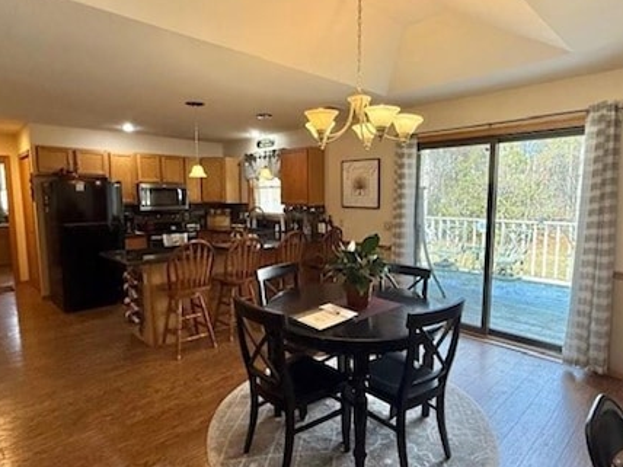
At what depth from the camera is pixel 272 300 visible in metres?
2.65

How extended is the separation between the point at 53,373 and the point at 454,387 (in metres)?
3.25

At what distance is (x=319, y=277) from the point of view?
16.4 feet

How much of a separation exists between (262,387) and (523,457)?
154cm

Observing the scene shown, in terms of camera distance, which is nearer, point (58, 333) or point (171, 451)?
point (171, 451)

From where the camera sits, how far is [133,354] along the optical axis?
3.65 metres

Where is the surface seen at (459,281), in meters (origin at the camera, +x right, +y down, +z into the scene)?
(1.70, 0.56, 4.48)

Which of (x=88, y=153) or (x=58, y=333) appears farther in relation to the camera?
(x=88, y=153)

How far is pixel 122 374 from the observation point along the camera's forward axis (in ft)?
10.7

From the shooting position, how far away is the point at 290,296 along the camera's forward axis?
2.72m

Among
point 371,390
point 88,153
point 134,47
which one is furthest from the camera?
point 88,153

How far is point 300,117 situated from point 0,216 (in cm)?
710

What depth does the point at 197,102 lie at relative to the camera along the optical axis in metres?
4.08

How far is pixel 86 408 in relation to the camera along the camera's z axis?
9.03 ft

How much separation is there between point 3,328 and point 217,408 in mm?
3224

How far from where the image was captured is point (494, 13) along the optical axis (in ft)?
8.73

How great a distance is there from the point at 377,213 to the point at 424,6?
225 centimetres

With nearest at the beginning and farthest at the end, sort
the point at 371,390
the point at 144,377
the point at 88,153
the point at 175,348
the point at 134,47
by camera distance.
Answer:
the point at 371,390 → the point at 134,47 → the point at 144,377 → the point at 175,348 → the point at 88,153

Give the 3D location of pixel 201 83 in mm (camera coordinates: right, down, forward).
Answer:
(-942, -1286, 3398)

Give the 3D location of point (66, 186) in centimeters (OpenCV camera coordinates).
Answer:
(-304, -58, 493)

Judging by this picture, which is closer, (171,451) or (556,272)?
(171,451)

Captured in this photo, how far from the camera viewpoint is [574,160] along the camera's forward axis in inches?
138

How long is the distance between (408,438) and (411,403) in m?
0.54
